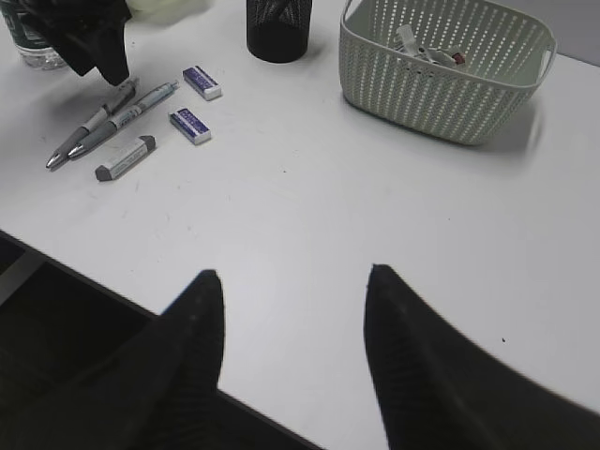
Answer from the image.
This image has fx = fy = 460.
Input: Is the spot at pixel (514, 345) nearer to the camera than the spot at pixel (59, 352), or the other way round?
Output: the spot at pixel (514, 345)
Input: Depth of the spot at pixel (310, 156) from the viewer?
Output: around 46.6 cm
Input: From this vantage point, how far off is the spot at pixel (19, 43)?
Output: around 49.4 cm
Input: Estimate how far the spot at pixel (452, 140) lies from the spot at pixel (514, 345) in the physical scene.
Output: around 22.0 cm
Input: Find the distance between the spot at pixel (532, 90) and the camera.
Output: around 41.6 cm
Input: For this image, is the spot at pixel (436, 239) less than 81 cm away from the camera? Reply YES or NO.
Output: YES
